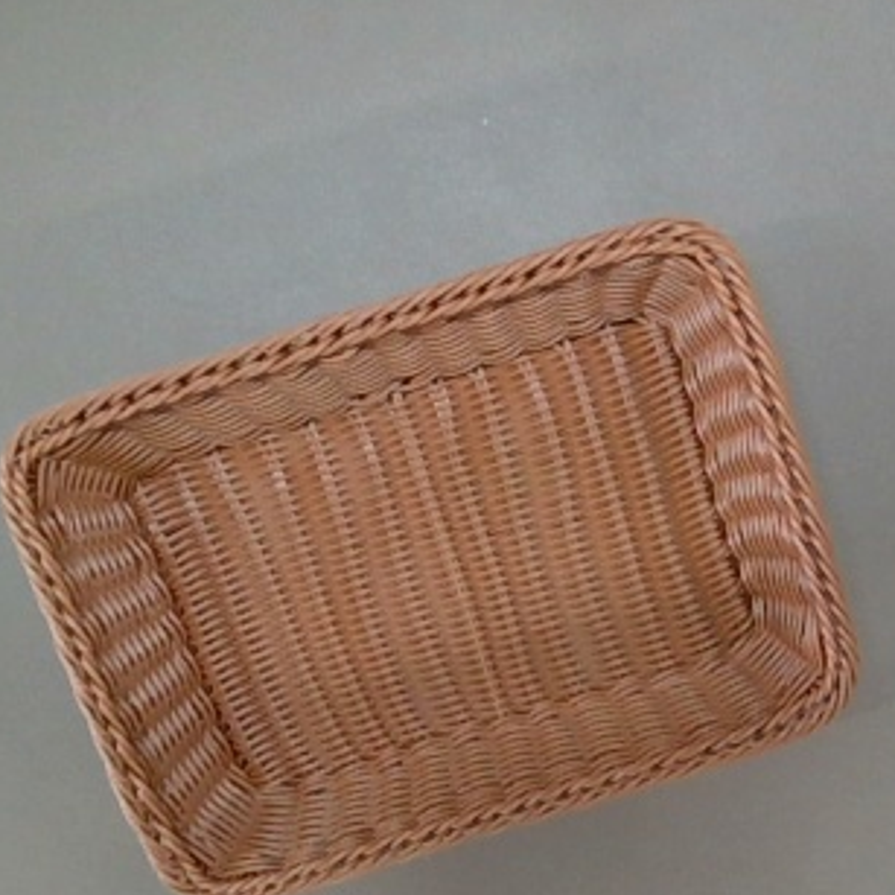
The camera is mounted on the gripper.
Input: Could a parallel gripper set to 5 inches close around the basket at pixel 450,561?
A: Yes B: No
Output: B
